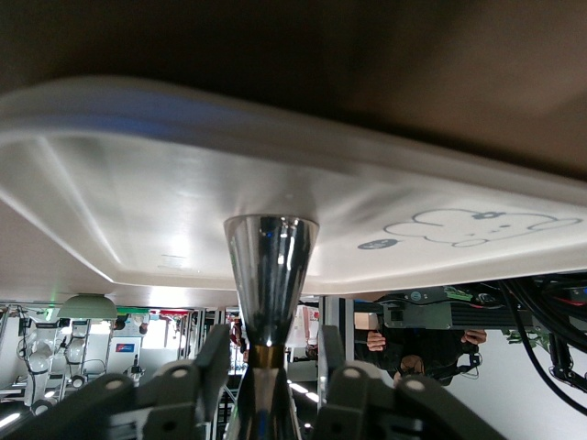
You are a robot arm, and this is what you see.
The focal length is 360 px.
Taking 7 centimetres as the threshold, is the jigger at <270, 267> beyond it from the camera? Yes
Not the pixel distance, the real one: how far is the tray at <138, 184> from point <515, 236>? 16.0 centimetres
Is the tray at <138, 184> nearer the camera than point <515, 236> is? Yes
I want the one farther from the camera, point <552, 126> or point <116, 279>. Point <116, 279>
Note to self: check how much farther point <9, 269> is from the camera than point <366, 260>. 11.8 centimetres
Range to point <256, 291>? 14.0 centimetres
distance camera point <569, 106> 6.7 centimetres
